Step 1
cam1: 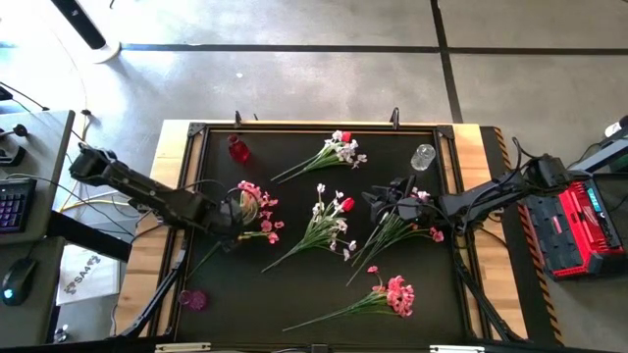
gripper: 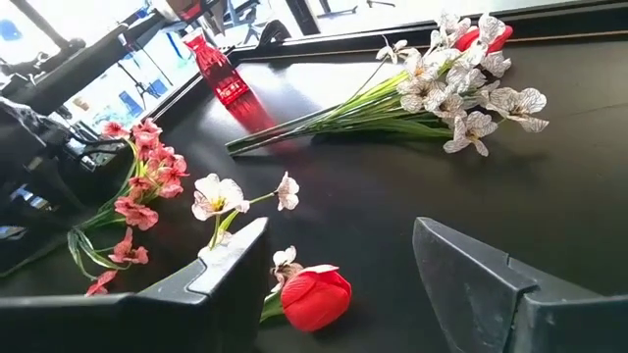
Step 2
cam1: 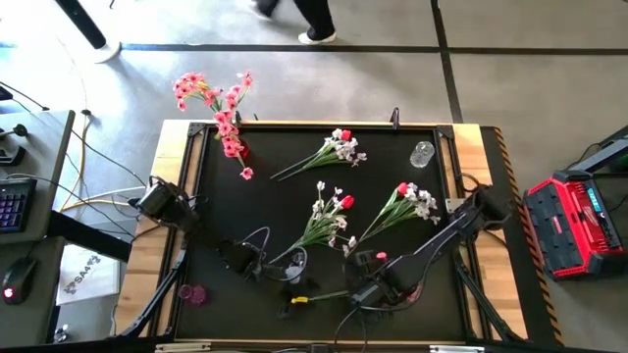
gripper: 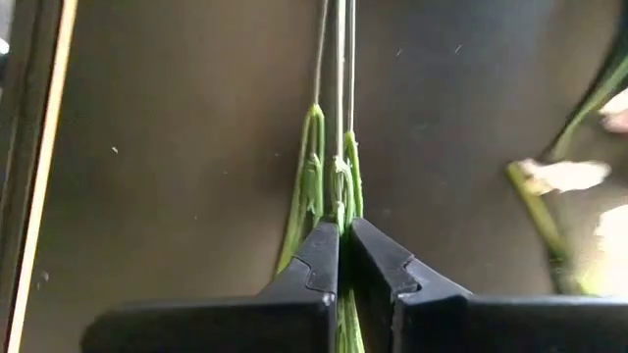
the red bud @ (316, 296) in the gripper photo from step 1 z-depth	186 millimetres
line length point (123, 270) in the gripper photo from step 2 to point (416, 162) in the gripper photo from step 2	171 millimetres
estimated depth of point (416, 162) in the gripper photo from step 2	177 millimetres
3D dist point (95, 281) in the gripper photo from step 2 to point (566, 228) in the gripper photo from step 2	272 millimetres
